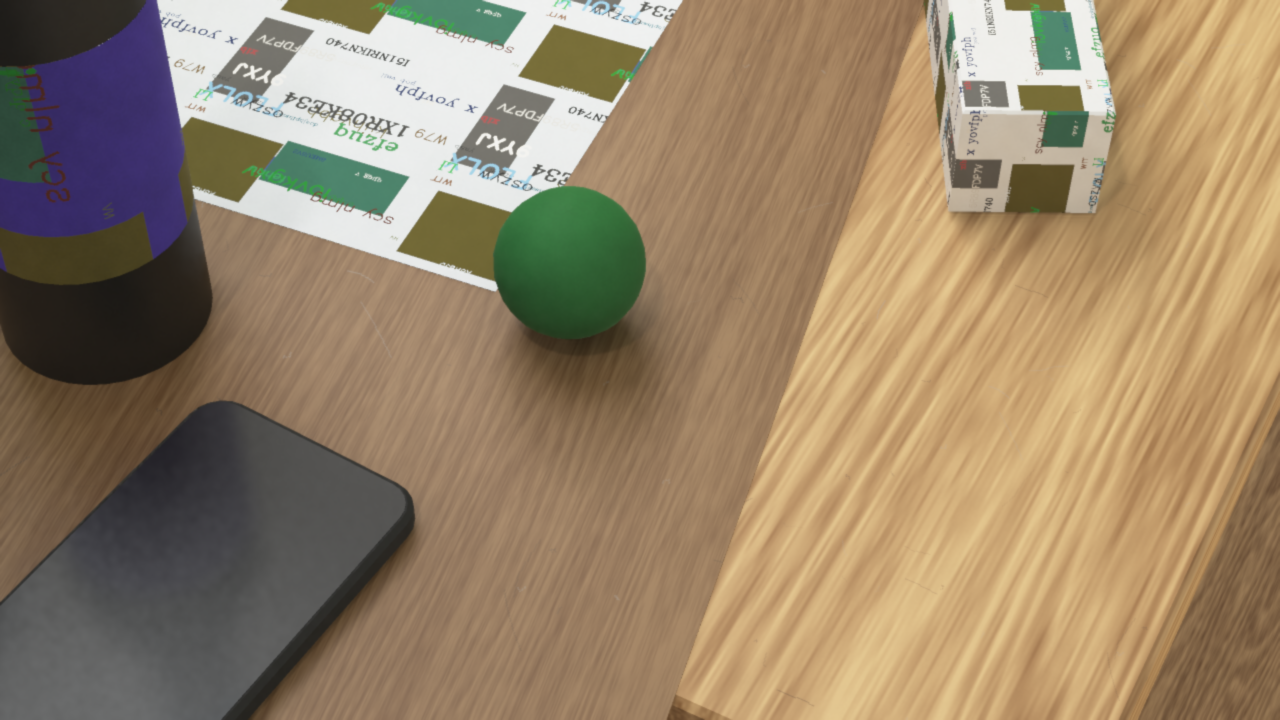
How much distance separates the camera from the ball located at (569, 262)? Reply in plain English. Maybe 61 cm.
Can you tell me which is farther away, pixel (743, 19) or pixel (288, 559)? Reply in plain English. Pixel (743, 19) lies farther out.
What margin of depth does pixel (180, 79) have over pixel (18, 114)? Reply in plain English. That's about 16 cm.
